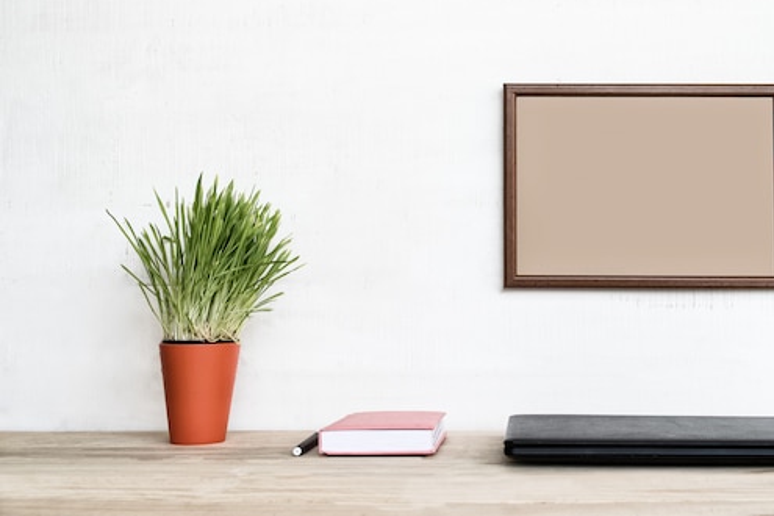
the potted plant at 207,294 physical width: 0.16 meters.
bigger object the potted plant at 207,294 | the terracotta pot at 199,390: The potted plant.
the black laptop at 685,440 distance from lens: 1.48 meters.
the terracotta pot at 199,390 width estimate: 0.07 meters.
